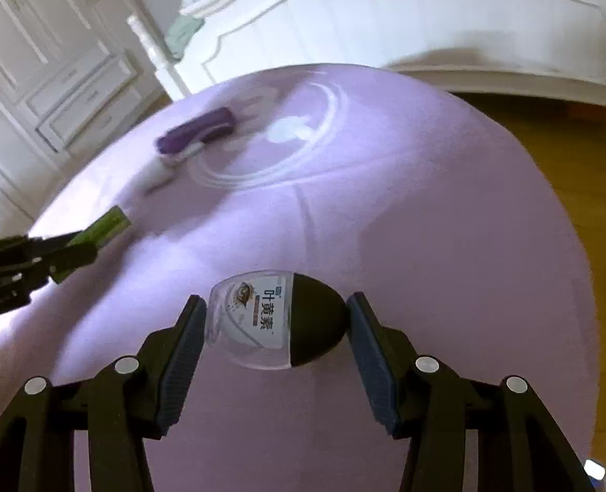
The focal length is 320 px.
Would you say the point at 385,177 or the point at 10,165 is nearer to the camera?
the point at 385,177

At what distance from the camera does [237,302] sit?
0.11 m

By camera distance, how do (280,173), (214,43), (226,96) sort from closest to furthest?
1. (280,173)
2. (226,96)
3. (214,43)

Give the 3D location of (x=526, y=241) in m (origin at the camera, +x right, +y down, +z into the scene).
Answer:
(0.115, -0.001, 0.137)

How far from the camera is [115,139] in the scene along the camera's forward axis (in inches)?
79.60

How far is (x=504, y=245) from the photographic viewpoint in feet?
0.46

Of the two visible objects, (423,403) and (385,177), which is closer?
(423,403)

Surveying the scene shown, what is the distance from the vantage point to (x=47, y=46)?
134.0 centimetres

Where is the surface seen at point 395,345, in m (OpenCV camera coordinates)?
(0.027, 0.029, 0.088)

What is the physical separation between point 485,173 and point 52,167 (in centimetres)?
233.3

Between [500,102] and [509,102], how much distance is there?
0.138ft

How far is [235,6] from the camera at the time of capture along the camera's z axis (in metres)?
0.81

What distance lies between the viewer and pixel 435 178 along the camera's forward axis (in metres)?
0.18

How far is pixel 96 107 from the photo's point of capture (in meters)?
1.81

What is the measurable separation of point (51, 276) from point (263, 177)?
6.98 inches

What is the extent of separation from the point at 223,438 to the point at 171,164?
0.25m

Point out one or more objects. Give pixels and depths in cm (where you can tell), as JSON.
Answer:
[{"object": "small clear bottle", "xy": [249, 322]}, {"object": "green box", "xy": [112, 222], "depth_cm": 23.5}]

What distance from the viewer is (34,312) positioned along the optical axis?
9.63 inches
